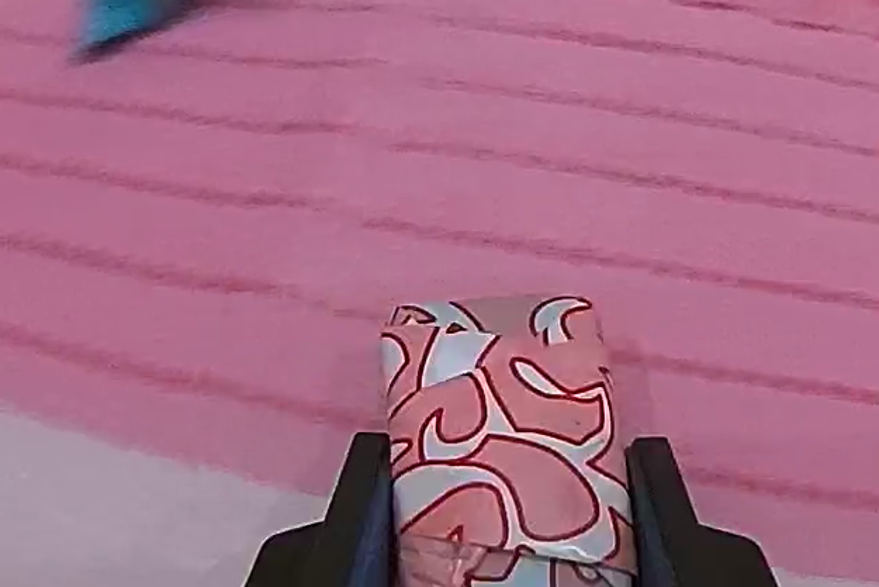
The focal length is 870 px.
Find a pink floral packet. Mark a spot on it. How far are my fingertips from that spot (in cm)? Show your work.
Where the fingertips would meet: at (516, 476), depth ~ 12.9 cm
Pink floral packet: at (516, 551), depth ~ 9.9 cm
Ahead = object depth - fingertip depth = 9.9 - 12.9 = -3.0 cm
Right of the fingertips ~ 0.0 cm
Down from the fingertips ~ 0.1 cm
Total distance = sqrt(ahead**2 + right**2 + down**2) = sqrt((-3.0)**2 + 0.0**2 + 0.1**2) = 3.0 cm
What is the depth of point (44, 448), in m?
0.131
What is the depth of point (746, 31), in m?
0.199
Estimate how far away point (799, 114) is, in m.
0.181
